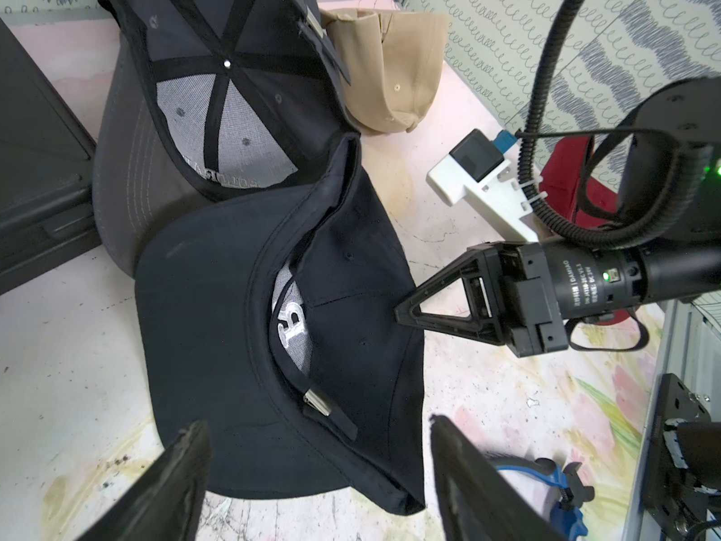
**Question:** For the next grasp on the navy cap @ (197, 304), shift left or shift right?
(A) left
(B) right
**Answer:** (A)

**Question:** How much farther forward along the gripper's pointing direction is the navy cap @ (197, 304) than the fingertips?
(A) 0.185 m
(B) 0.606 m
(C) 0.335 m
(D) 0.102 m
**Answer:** (D)

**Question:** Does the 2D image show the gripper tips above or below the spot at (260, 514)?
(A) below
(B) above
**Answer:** (B)

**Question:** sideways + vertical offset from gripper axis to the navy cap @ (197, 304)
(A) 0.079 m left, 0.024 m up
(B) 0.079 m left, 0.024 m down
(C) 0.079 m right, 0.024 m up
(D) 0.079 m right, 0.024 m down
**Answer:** (B)

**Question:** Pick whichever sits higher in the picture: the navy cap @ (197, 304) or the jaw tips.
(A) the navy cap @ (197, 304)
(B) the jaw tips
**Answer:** (A)

